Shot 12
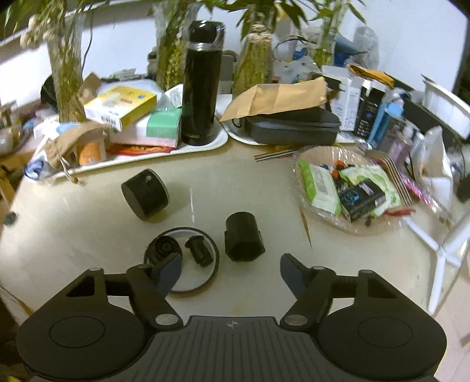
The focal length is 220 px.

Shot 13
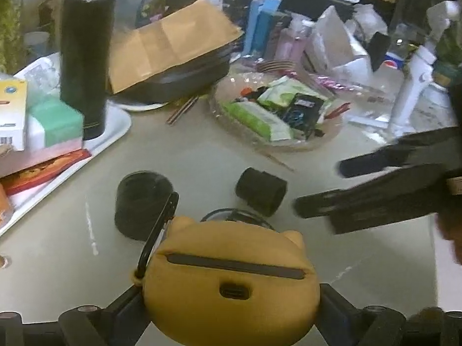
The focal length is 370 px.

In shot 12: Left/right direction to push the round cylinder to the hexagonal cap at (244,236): right.
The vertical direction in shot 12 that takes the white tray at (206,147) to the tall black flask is up.
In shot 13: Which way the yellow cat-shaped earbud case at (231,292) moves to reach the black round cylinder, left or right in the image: left.
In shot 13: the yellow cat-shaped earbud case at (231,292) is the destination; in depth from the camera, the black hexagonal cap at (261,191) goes closer
